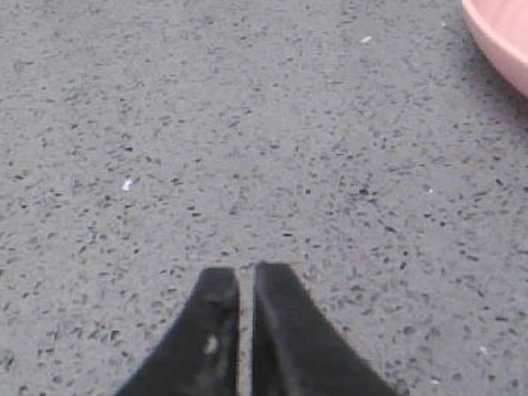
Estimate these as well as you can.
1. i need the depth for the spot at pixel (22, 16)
0.317 m.
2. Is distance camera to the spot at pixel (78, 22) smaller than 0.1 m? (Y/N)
N.
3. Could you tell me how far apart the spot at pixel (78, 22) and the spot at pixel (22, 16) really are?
0.027 m.
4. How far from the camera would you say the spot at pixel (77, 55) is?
0.287 m.
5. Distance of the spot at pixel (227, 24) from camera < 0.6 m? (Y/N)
Y.
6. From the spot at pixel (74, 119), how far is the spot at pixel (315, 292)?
0.111 m.
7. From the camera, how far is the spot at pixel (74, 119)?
0.249 m.
